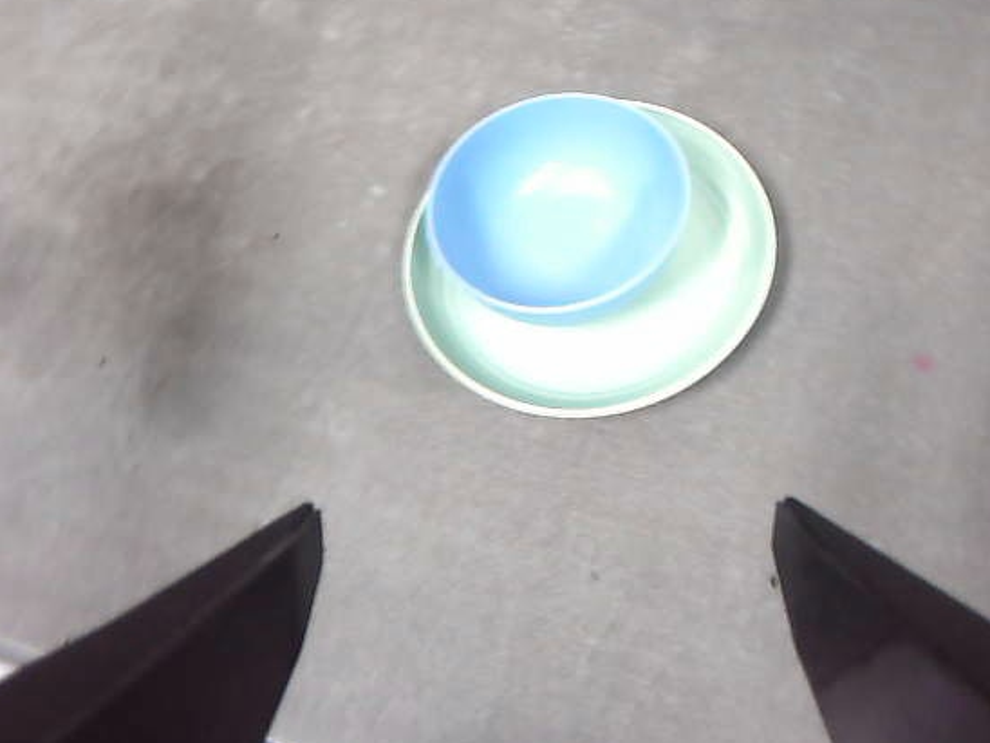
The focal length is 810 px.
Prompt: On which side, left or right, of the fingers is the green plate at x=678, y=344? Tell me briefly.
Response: right

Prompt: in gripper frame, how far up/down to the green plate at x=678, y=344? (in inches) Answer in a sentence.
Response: You'd move 3.5 inches down.

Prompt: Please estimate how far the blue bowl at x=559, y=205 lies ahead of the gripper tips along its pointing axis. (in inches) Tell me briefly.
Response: Around 14.7 inches to go.

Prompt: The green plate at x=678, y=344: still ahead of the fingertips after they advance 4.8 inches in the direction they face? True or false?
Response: True.

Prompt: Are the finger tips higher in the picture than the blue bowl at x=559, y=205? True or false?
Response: False.

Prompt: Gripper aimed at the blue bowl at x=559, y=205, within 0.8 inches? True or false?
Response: False.

